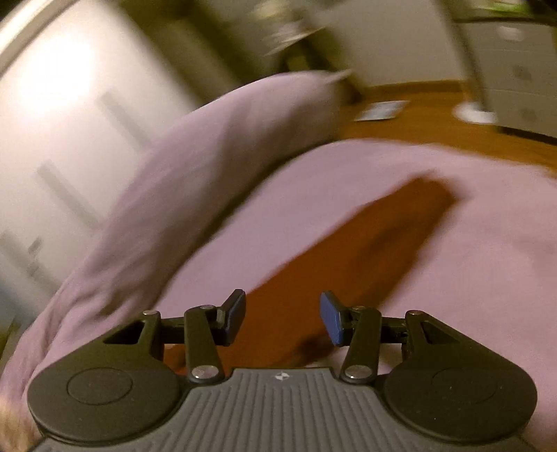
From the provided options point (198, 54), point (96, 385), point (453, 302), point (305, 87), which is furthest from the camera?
point (198, 54)

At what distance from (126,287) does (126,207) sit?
0.149m

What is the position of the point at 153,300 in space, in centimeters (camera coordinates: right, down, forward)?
(-24.3, 12.3, 43.5)

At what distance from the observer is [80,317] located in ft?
1.362

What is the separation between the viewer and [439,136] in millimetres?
1020

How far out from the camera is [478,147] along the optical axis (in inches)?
32.61

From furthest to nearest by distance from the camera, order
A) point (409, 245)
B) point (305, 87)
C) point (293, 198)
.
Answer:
point (305, 87) → point (293, 198) → point (409, 245)

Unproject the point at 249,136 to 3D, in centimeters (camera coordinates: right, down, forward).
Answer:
(-5.9, -17.5, 43.2)

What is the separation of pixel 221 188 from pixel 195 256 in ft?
0.420

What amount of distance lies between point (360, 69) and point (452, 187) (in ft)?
6.311

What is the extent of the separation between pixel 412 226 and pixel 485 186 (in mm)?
89

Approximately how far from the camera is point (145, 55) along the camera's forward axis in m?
1.494

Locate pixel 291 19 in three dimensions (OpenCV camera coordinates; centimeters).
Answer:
(6.4, -151.5, 135.4)

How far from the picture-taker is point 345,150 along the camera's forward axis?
363 millimetres

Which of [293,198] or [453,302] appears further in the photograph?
[293,198]

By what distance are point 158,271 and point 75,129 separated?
1.954 meters

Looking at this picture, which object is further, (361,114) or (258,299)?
(361,114)

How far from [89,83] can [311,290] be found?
2289mm

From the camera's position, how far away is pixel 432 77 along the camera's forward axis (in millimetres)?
1210

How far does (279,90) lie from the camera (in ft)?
1.444

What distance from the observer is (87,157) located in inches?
61.72

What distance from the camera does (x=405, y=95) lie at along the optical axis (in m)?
1.462

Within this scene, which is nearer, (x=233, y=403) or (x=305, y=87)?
(x=233, y=403)
